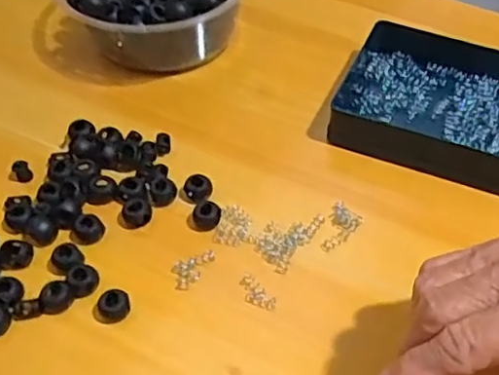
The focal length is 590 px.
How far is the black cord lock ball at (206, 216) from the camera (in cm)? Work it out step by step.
Edges: (206, 199), (206, 232)
Actual span ~ 2.0 cm
Span in the image = 232 - 199 = 33 px
Distance = focal length * actual span / span in the image = 590 * 2.0 / 33 = 35.8 cm
